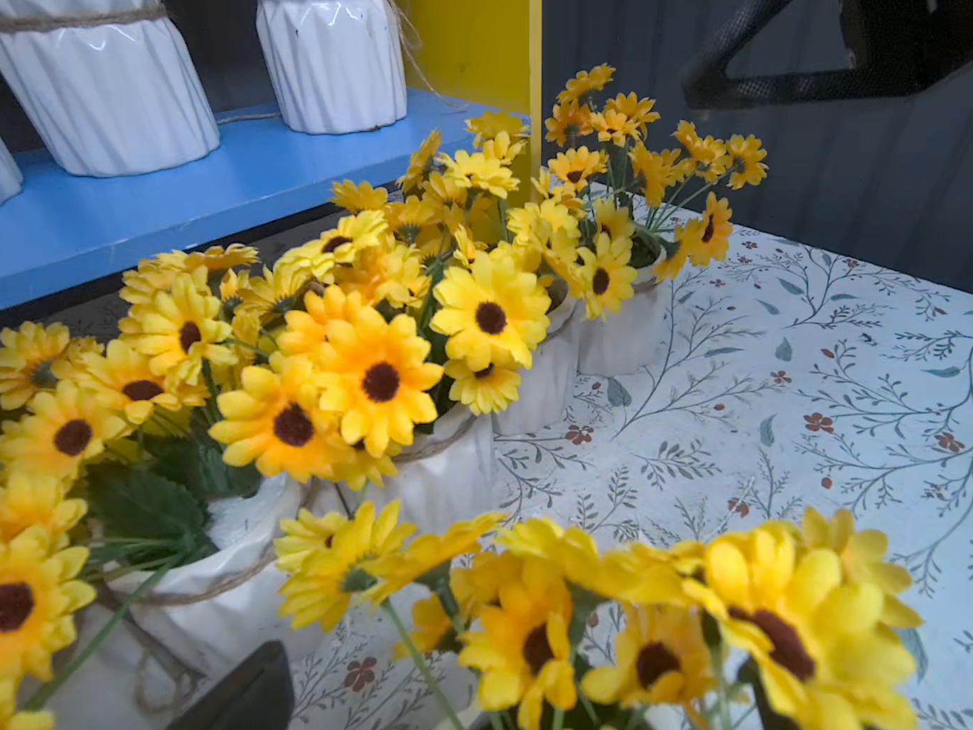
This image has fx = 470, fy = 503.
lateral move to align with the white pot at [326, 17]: left 0.118 meters
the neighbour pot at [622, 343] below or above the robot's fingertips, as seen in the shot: above
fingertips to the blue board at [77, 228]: left 0.206 meters, up 0.053 meters, forward 0.166 meters
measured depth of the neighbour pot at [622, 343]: 0.337 meters
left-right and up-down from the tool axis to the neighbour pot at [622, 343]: right 0.072 meters, down 0.034 meters
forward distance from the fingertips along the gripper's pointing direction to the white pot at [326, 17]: 0.290 meters
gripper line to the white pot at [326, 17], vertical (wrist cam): up 0.149 meters
